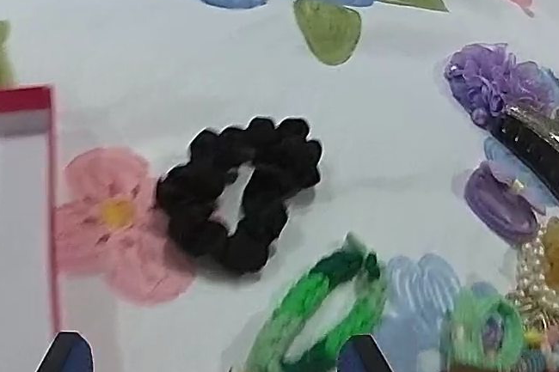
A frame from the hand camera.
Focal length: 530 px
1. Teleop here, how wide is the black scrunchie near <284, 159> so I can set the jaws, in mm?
Maybe 51 mm.
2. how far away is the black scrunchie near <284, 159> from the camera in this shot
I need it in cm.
Maybe 23.9 cm.
